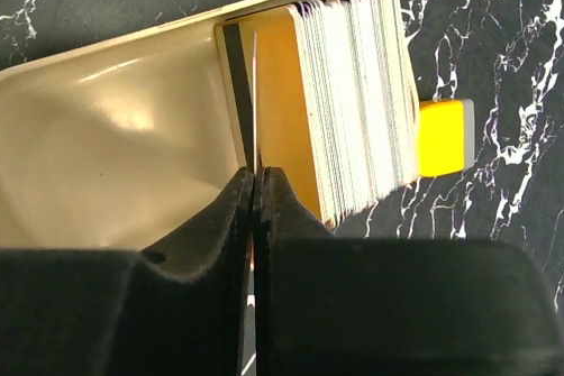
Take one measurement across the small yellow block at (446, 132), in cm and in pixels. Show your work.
Real size ≈ 4.3 cm
Endpoints: (446, 100), (446, 174)
Size in the image = 174 - 100 = 74 px
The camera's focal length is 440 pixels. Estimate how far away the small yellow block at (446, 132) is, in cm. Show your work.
Depth = focal length * real size / size in the image = 440 * 4.3 / 74 = 25.6 cm
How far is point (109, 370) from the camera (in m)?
0.029
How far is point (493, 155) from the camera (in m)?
0.310
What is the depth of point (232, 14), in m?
0.190
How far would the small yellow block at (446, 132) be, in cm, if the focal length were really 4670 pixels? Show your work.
Depth = focal length * real size / size in the image = 4670 * 4.3 / 74 = 271.4 cm
